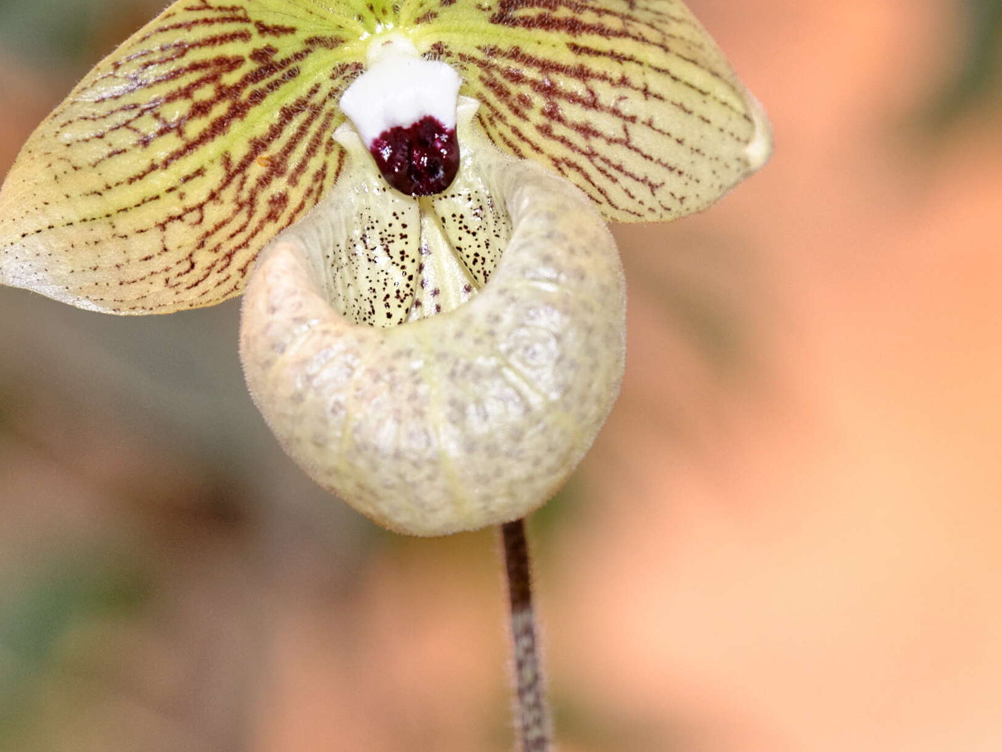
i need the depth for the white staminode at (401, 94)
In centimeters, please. About 30.8 cm.
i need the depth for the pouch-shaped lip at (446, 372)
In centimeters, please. About 27.2 cm.
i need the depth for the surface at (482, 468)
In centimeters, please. About 26.5 cm.
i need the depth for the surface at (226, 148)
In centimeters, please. About 31.5 cm.
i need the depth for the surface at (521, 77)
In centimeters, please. About 31.3 cm.
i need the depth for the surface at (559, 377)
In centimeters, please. About 26.7 cm.
